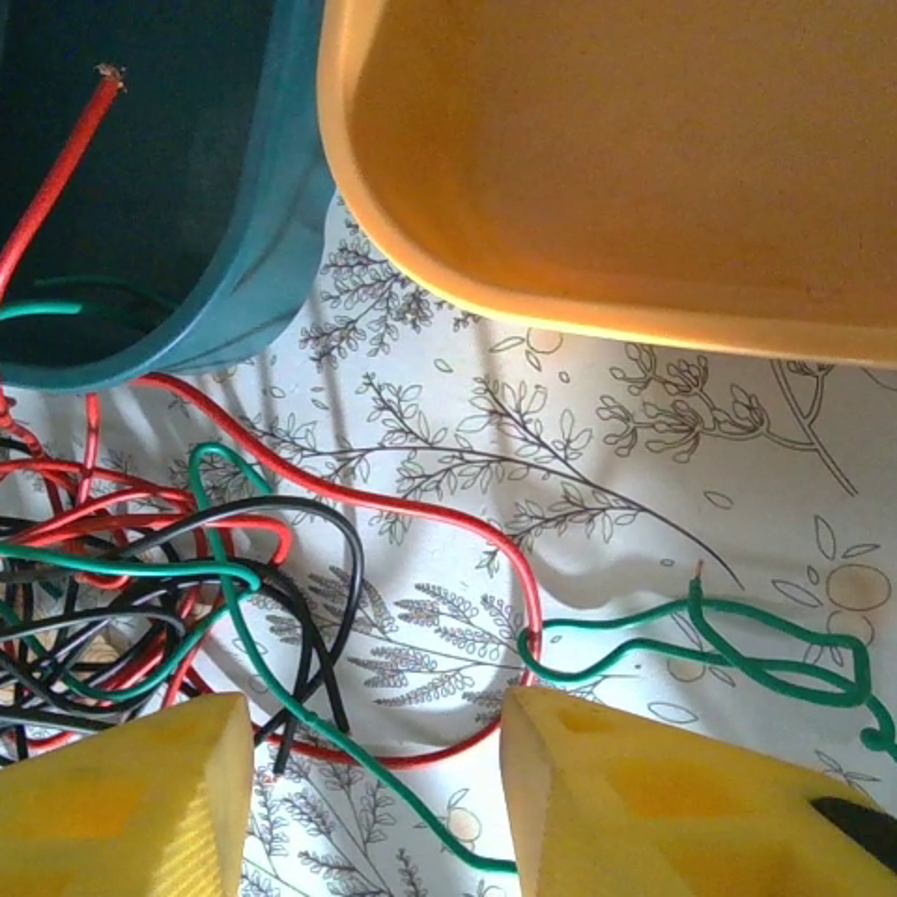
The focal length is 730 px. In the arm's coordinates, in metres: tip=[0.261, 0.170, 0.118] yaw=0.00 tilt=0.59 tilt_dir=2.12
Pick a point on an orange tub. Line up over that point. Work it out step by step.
Orange tub: at (712, 176)
Where the gripper would land: (507, 602)
Error right in the image ≈ 0.054 m
Error up in the image ≈ 0.104 m
Image right, in the arm's axes = (cos(yaw), sin(yaw)) = (cos(0.00), sin(0.00)) = (1.000, 0.000)
Image up, in the arm's axes = (-sin(yaw), cos(yaw)) = (0.000, 1.000)
Move = error right × image right + error up × image up = 0.054 × (1.000, 0.000) + 0.104 × (0.000, 1.000) = (0.054, 0.104) m
Goal = tip + move = (0.261, 0.170) + (0.054, 0.104) = (0.315, 0.274) m
Distance to move = √(0.054² + 0.104²) = 0.117 m
Lined up before moving (within 0.02 m)? 0.117 ≥ 0.02, so no
